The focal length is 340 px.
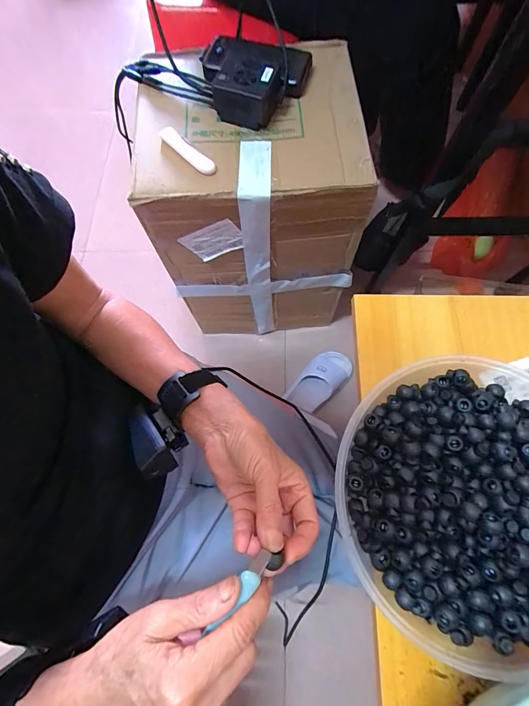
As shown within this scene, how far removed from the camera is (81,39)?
1245mm

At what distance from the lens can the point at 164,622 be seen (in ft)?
0.702

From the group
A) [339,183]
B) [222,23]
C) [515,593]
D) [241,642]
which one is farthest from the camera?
[222,23]

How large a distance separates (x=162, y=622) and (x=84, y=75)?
1750 mm

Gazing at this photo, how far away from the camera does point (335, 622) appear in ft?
2.268

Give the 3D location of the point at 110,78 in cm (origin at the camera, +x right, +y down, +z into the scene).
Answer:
(-57.9, -103.3, 125.0)

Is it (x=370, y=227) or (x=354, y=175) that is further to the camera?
(x=370, y=227)

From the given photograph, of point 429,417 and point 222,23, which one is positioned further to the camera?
point 222,23

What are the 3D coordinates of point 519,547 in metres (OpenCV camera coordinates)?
(0.186, 0.142, 0.247)

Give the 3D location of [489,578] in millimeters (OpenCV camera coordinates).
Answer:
(169, 169, 254)

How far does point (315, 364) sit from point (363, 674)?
2.011 feet

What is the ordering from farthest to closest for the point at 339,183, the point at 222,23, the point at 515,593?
the point at 222,23, the point at 339,183, the point at 515,593

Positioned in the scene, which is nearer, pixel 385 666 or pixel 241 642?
pixel 241 642

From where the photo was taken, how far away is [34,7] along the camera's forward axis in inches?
48.86

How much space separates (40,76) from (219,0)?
4.085 feet

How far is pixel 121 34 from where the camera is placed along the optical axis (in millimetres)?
1154

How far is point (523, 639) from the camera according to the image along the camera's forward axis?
24.2 centimetres

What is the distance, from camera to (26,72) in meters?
1.325

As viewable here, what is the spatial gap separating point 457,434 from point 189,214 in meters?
0.419

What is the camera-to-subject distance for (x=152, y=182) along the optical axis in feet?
1.458

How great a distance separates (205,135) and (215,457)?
1.412ft

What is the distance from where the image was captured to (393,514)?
0.270m

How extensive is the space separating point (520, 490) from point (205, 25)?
0.826 m
